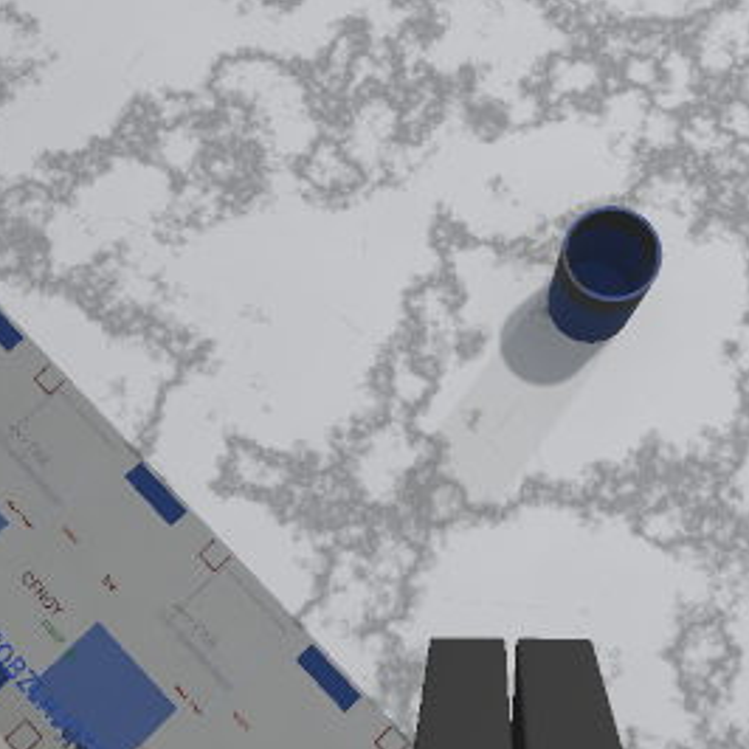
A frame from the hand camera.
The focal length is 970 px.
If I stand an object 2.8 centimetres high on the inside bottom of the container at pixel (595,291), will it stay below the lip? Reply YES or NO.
YES.
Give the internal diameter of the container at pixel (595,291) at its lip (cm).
3.0 centimetres.
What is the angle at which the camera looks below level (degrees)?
76°.
